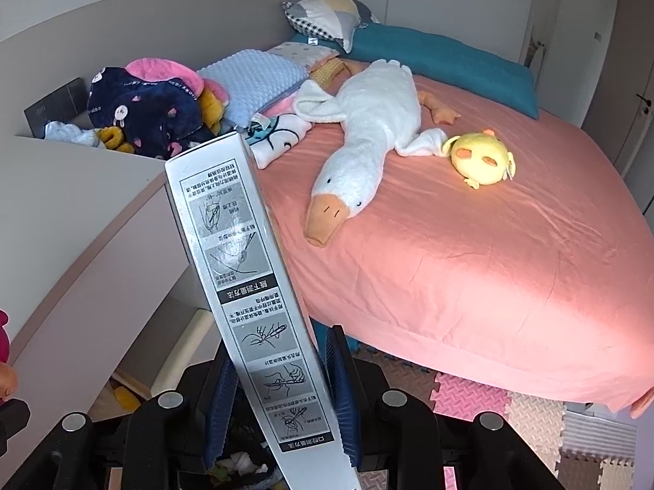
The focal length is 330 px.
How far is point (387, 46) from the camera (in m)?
1.389
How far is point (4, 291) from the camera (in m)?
0.243
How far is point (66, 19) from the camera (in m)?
0.479
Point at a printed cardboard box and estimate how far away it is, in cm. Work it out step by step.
Position in the image: (252, 319)
Opposite edges: (225, 346), (305, 318)
Apparent span = √((305 − 225)² + (346 − 318)²) = 85 px
Physical span ≈ 2.6 cm
Distance from the camera = focal length × physical span ÷ apparent span = 330 × 2.6 ÷ 85 = 10.1 cm
